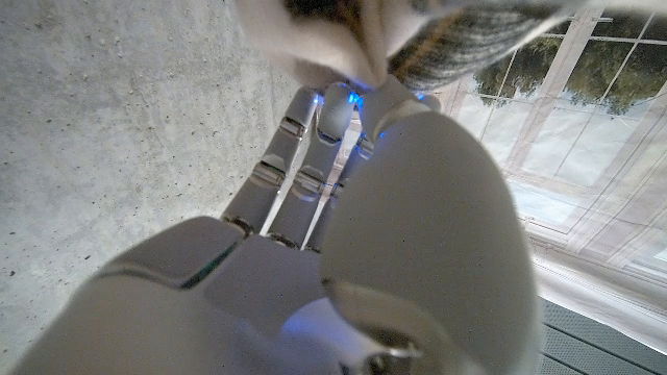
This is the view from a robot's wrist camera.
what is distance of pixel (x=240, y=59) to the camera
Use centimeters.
59.4
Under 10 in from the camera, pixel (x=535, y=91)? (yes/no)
No
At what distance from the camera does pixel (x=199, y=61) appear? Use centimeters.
50.6
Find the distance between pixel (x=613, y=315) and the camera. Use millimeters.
698
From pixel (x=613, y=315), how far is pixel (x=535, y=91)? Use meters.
0.680
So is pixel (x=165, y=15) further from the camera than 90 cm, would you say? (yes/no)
No
